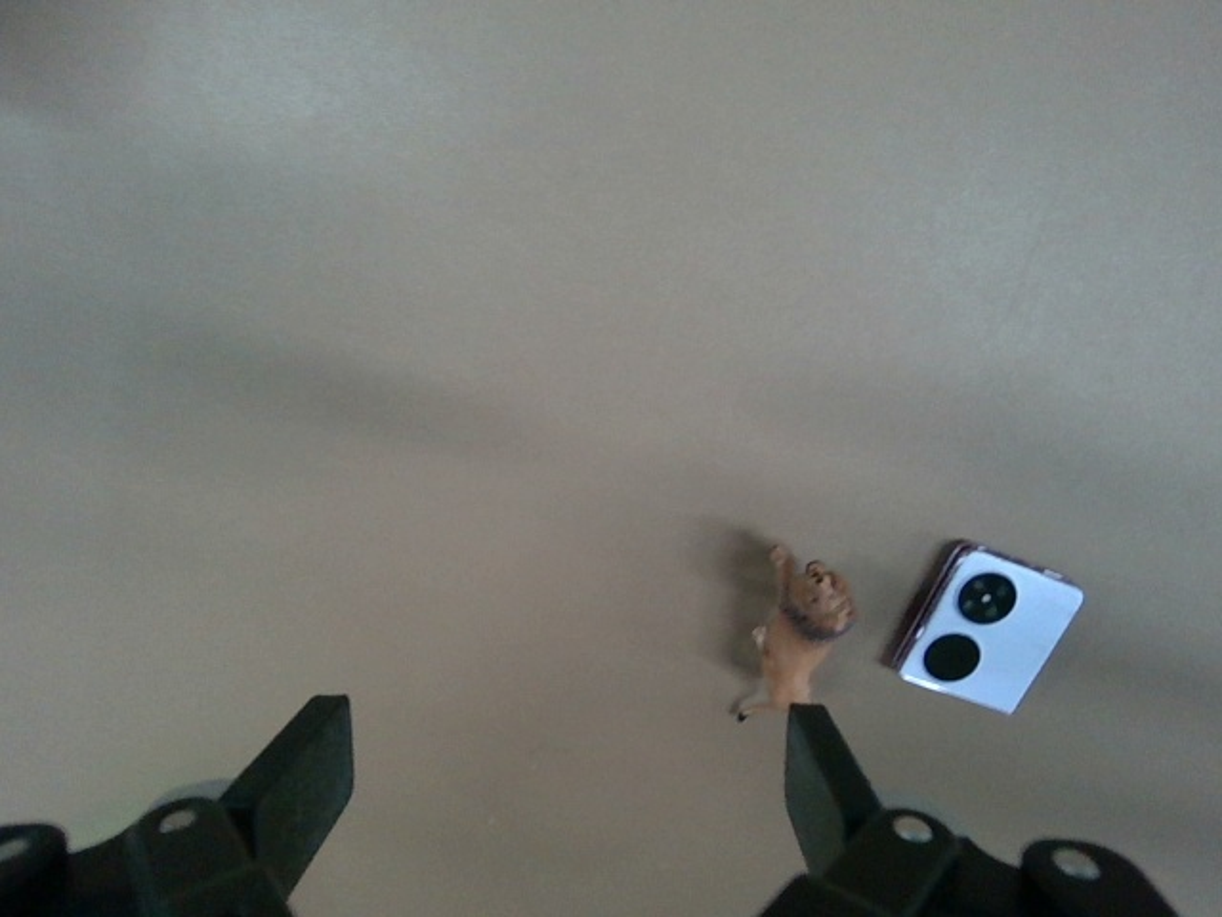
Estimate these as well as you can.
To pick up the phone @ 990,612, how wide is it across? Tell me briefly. The span of the phone @ 990,612 from edge to edge is 7.8cm.
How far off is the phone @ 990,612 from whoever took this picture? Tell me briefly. The distance between the lens and the phone @ 990,612 is 40.0cm.
